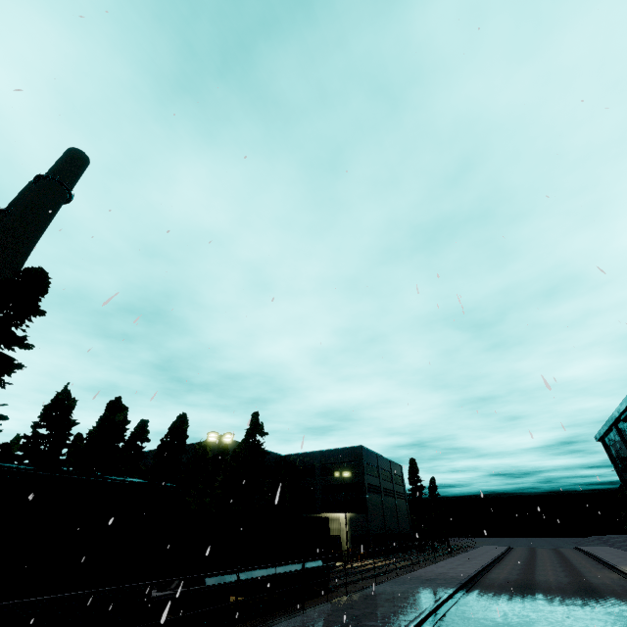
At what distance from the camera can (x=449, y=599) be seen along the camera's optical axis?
18.8 meters

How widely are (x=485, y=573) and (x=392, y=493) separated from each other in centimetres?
3346

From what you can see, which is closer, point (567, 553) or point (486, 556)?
point (486, 556)

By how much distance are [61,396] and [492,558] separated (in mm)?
57893

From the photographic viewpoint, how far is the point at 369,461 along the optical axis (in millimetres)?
55500

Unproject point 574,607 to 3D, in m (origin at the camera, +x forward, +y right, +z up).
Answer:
(16.97, 14.13, -15.93)

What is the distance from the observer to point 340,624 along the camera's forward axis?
44.2ft

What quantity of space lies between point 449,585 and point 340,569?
1156 centimetres

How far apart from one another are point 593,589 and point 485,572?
1029 centimetres

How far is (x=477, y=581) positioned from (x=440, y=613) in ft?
44.8

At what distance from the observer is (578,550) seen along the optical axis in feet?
185

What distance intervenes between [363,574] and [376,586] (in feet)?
22.4

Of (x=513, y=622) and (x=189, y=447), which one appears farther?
(x=189, y=447)

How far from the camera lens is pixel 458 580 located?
2433 cm

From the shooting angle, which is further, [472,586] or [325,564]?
[472,586]

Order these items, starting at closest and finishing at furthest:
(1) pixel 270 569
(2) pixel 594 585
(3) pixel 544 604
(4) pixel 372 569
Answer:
(1) pixel 270 569 < (3) pixel 544 604 < (2) pixel 594 585 < (4) pixel 372 569

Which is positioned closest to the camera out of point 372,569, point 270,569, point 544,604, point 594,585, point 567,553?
point 270,569

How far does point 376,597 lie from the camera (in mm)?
18797

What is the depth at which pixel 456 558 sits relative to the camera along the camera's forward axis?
41062 millimetres

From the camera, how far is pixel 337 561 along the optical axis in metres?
36.6

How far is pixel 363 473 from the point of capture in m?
51.2

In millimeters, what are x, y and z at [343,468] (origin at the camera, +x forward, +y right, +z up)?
(53531, 5102, -26515)

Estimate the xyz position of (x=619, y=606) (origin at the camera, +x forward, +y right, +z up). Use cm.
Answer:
(1705, 1665, -1595)
